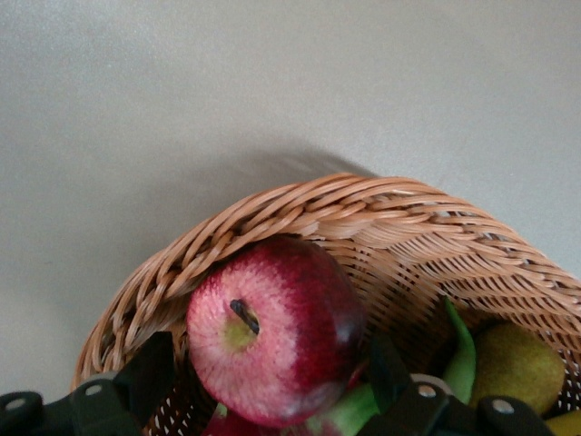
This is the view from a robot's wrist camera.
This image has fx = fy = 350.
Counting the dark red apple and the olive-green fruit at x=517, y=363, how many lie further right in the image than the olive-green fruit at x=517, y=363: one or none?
none
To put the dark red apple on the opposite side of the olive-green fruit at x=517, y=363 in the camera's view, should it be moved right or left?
right
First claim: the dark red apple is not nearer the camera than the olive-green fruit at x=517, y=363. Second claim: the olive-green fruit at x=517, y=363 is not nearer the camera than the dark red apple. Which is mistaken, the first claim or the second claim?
the first claim
